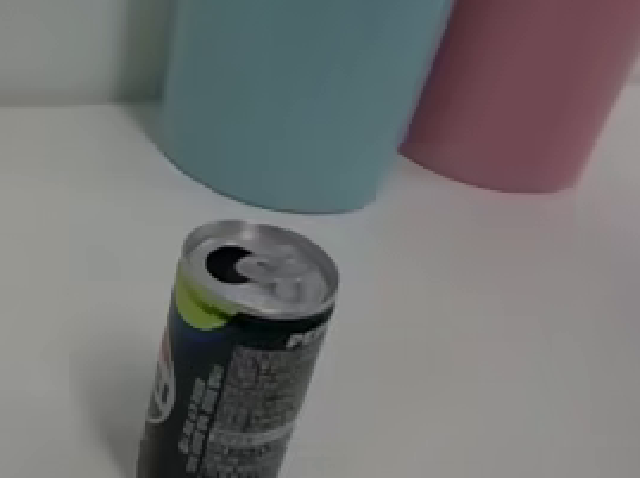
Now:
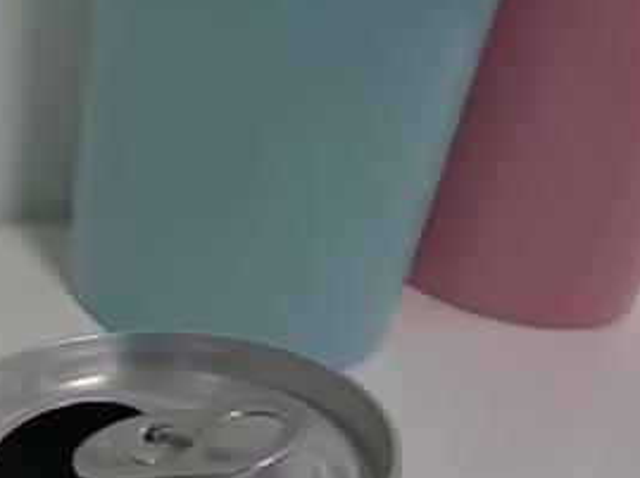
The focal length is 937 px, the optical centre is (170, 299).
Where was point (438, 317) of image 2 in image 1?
[427, 181]
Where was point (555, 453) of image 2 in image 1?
[495, 272]
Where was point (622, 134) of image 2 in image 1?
[565, 49]
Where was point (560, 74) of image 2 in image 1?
[522, 3]
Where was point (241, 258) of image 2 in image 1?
[284, 128]
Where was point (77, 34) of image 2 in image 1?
out of view
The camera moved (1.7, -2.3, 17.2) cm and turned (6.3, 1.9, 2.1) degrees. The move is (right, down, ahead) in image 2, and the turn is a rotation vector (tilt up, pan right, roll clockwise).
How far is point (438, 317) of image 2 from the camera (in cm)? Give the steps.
Match in image 1: (427, 181)
Lens distortion: small
Without the rotation = (427, 181) rotated by (-6.3, -1.9, -2.1) degrees = (389, 277)
Parallax in x = 389 - 438 = -49 px
Pixels from centre = 389 - 170 = 219 px
Depth = (focal length * move right - pixels from centre * move ahead) / parallax = (937 * 1.7 - 219 * 17.2) / (-49) = (1592.9 - 3766.8) / (-49) = -2173.9 / (-49) = 44.4 cm
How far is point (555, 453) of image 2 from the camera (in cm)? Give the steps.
Match in image 1: (495, 272)
Lens distortion: small
Without the rotation = (495, 272) rotated by (-6.3, -1.9, -2.1) degrees = (462, 364)
Parallax in x = 462 - 555 = -93 px
Pixels from centre = 462 - 170 = 292 px
Depth = (focal length * move right - pixels from centre * move ahead) / parallax = (937 * 1.7 - 292 * 17.2) / (-93) = (1592.9 - 5022.4) / (-93) = -3429.5 / (-93) = 36.9 cm
